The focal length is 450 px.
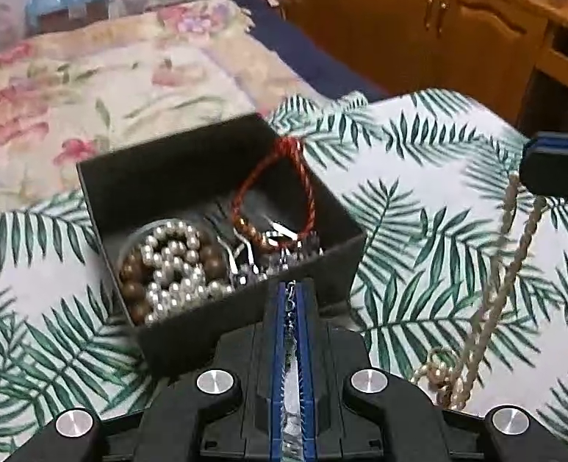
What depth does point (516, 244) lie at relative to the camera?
0.311m

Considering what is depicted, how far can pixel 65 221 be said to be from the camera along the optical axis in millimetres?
298

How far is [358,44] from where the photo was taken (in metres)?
1.689

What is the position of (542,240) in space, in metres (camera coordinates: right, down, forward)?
(0.202, 0.012, 0.315)

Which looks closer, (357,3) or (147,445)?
(147,445)

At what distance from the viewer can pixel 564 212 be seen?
0.338m

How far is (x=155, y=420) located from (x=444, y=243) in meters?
0.273

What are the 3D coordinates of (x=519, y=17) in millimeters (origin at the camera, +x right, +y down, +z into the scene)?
(674, -589, 1053)

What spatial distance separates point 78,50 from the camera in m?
1.099

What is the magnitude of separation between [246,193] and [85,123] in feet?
2.288

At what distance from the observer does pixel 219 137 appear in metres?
0.295

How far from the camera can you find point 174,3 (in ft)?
6.125

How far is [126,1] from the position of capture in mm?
1777

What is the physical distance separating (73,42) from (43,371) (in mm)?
1188

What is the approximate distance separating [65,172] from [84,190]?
1.943ft

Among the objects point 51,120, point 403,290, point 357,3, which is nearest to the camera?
point 403,290

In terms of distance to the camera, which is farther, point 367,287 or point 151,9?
point 151,9

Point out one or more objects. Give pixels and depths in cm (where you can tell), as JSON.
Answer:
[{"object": "open black box", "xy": [218, 246], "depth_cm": 27.1}, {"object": "pearl necklace", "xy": [508, 282]}, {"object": "red cord bracelet", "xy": [284, 173]}, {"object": "thin silver chain", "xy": [289, 299]}, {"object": "floral cover", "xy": [34, 107], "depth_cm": 91.1}]
